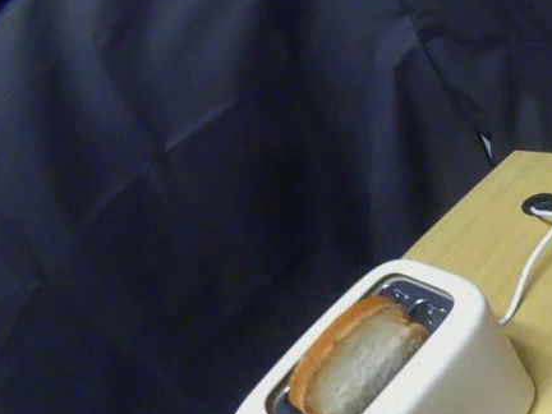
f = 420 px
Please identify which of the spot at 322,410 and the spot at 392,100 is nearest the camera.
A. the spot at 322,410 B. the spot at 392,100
A
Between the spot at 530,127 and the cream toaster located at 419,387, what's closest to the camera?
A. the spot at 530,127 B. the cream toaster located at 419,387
B
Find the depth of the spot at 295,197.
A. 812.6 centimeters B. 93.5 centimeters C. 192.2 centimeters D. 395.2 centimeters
B
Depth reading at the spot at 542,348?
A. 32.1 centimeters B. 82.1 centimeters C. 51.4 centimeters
A
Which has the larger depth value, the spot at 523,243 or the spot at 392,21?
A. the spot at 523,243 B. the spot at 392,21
B
